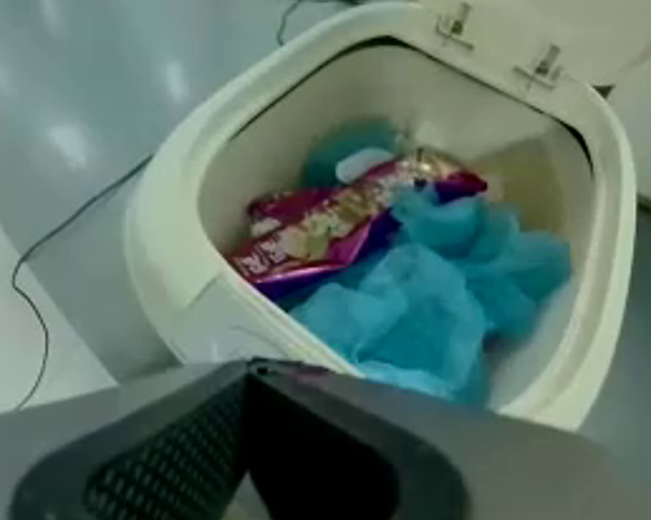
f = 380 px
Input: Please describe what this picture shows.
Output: The picture shows an open, cream-coloured bin containing a shiny, colourful wrapper and crumpled blue translucent material, with part of a grey and black gripper in the foreground.
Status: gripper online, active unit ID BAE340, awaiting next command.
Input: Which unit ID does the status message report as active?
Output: BAE340
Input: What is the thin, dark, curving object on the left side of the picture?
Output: It appears to be a cable or cord.
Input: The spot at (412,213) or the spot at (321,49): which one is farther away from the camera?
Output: the spot at (412,213)
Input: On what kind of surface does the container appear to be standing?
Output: It appears to be standing on a smooth, grey, slightly reflective floor.
